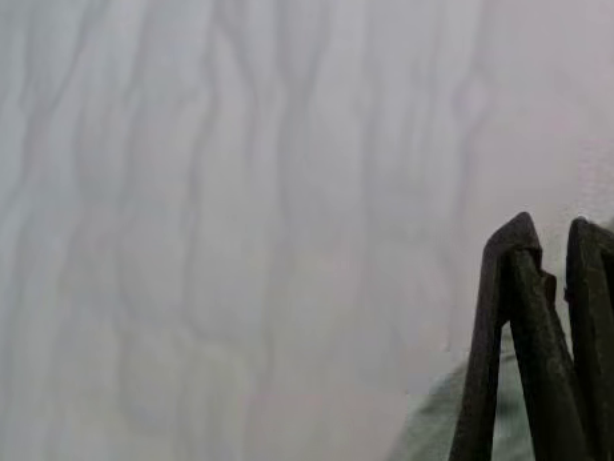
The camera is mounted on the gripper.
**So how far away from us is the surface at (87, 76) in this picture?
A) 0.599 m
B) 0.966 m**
A)

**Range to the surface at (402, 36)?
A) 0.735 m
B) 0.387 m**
B)

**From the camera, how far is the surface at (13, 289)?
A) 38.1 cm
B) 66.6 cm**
B)

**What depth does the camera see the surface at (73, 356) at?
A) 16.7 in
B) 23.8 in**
B)

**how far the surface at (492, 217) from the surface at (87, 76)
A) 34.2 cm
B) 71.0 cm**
A)

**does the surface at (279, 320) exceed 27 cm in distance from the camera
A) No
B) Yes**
B)

